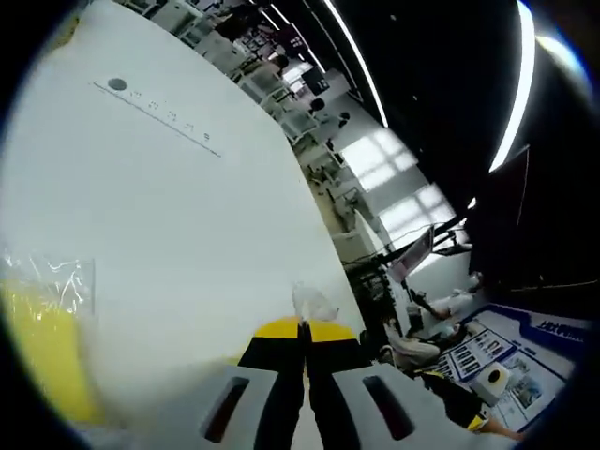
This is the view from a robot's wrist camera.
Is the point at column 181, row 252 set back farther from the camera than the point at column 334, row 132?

No.

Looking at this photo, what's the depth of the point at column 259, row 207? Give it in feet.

1.2 feet.

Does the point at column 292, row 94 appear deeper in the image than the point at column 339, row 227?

No.

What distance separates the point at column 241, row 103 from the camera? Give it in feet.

2.0 feet.

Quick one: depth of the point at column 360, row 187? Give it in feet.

16.6 feet.

